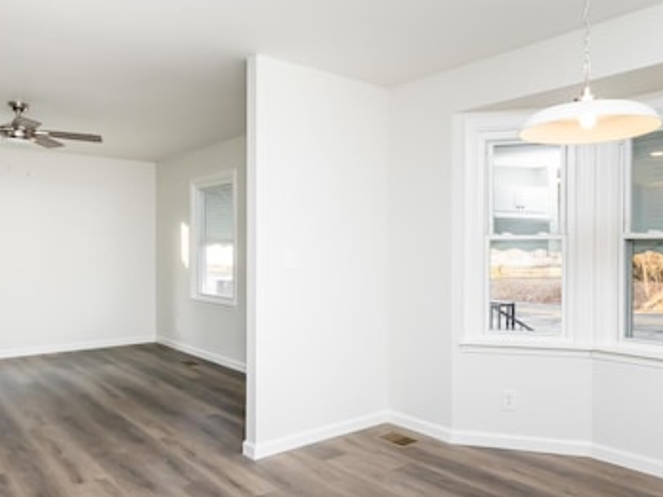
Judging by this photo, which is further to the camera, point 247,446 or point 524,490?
point 247,446

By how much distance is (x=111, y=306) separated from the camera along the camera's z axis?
8.12 metres

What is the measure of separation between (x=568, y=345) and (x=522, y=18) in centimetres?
202

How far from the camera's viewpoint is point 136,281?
829cm

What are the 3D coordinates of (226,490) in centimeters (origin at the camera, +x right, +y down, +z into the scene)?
(-57, 138, 320)

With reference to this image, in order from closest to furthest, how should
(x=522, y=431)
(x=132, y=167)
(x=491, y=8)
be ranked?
1. (x=491, y=8)
2. (x=522, y=431)
3. (x=132, y=167)

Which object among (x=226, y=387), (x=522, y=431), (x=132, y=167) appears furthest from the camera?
(x=132, y=167)

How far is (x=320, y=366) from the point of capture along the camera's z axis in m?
3.93

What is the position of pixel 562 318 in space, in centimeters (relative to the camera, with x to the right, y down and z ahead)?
(157, 47, 340)

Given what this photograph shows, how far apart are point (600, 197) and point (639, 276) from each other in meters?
0.56

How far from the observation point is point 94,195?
26.2 ft

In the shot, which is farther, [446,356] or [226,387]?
[226,387]

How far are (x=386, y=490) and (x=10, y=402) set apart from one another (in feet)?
12.8

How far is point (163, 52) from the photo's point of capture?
3.84 m

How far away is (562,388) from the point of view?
3.31m

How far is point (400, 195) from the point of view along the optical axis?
418 centimetres

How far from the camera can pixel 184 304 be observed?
7.61 m

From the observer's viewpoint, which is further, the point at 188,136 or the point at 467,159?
the point at 188,136

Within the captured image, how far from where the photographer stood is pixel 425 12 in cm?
294

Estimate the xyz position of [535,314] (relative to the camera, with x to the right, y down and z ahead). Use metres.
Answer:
(1.43, 0.46, 3.54)

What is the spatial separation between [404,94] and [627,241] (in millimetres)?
2008

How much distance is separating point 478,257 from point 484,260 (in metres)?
0.05

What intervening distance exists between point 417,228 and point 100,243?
5435 mm
